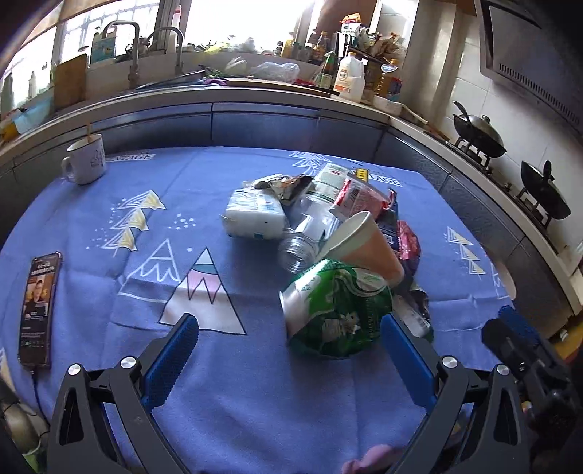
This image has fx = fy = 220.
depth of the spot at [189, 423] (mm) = 134
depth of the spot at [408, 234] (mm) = 243
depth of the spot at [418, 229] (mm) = 374
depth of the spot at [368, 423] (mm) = 156
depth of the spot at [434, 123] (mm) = 996
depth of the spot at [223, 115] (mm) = 566
